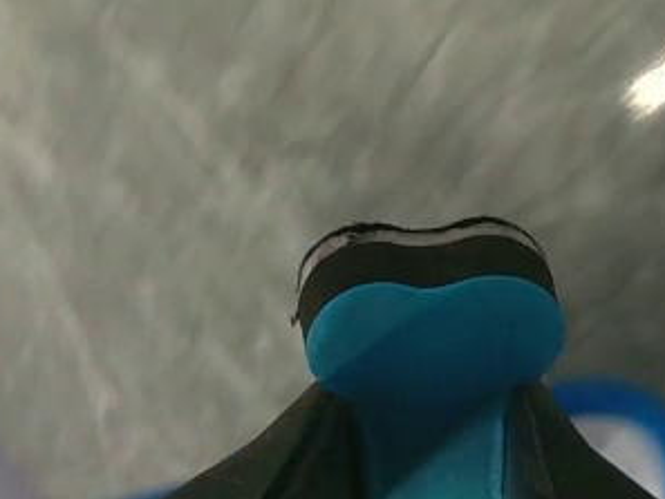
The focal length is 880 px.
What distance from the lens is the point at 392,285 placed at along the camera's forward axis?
0.408ft

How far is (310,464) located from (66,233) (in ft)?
1.07

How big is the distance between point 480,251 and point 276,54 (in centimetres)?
11.8

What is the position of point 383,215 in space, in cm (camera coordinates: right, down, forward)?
(1.4, -0.9, 22.9)

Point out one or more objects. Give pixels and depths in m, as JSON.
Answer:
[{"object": "eraser", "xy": [431, 354], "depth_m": 0.128}]

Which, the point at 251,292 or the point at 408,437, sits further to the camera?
the point at 251,292

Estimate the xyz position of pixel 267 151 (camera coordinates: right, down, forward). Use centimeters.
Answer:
(-1.8, -2.8, 25.5)

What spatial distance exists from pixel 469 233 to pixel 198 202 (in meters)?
0.18

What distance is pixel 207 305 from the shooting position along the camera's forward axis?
0.34m

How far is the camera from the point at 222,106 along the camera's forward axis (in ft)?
0.85

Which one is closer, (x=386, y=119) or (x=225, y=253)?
(x=386, y=119)

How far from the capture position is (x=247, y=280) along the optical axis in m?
0.30

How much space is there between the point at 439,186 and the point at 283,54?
54 millimetres

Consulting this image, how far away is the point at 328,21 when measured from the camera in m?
0.21

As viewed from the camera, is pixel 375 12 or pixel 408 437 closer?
pixel 408 437

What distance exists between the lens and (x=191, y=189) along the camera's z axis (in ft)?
0.98

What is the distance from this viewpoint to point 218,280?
1.048ft

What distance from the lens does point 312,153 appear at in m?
0.24
